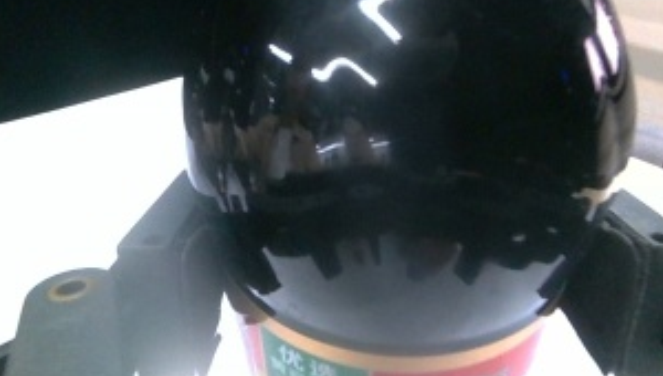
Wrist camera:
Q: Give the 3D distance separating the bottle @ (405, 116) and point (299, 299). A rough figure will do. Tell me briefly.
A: The bottle @ (405, 116) and point (299, 299) sit about 3 cm from each other.
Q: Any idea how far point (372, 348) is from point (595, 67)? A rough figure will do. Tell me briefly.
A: Between point (372, 348) and point (595, 67), the distance is 5 cm.
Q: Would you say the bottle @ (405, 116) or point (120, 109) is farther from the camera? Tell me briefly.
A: Depth comparison of the bottle @ (405, 116) and point (120, 109): the farther is point (120, 109).
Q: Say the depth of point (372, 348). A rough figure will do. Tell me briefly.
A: Along the camera's viewing axis, point (372, 348) is 7 cm out.
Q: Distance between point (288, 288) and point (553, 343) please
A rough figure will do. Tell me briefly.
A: The actual distance between point (288, 288) and point (553, 343) is close to 19 cm.
